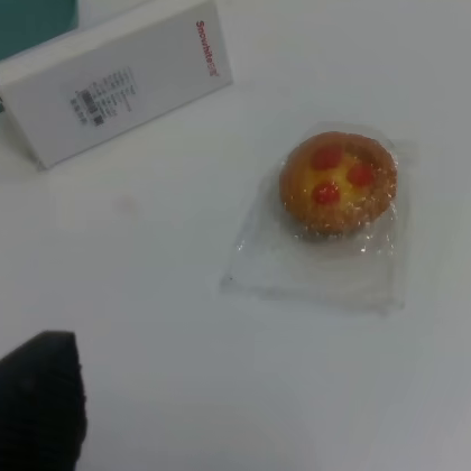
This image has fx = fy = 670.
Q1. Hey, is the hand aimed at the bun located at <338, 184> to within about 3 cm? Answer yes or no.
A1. no

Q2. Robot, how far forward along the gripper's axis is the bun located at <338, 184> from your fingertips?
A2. Roughly 29.2 cm.

